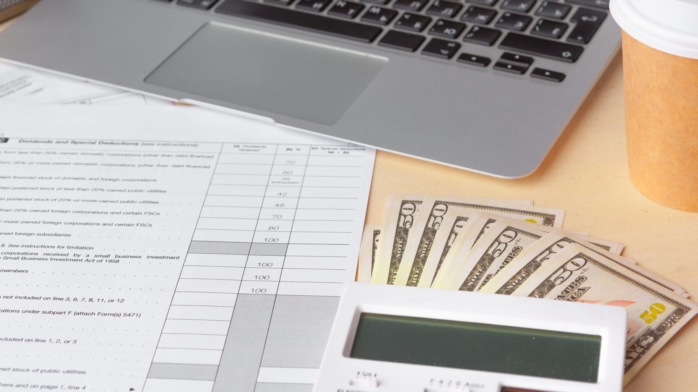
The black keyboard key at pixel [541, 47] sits 40.3 centimetres from the camera.
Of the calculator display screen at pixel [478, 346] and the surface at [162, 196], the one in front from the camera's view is the calculator display screen at pixel [478, 346].
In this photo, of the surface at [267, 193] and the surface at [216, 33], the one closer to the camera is the surface at [267, 193].
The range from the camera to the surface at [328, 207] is 35.9 centimetres.
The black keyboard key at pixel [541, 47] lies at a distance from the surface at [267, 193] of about 14.6 centimetres.
